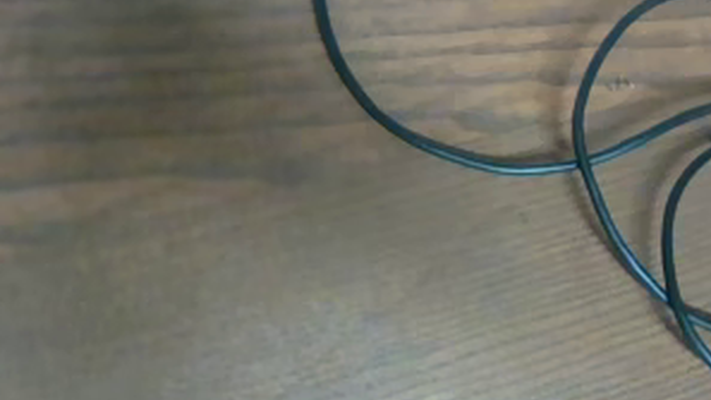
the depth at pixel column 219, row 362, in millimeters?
about 279 millimeters
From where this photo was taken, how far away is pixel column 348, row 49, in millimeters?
about 318 millimeters
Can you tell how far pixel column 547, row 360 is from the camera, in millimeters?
about 296 millimeters
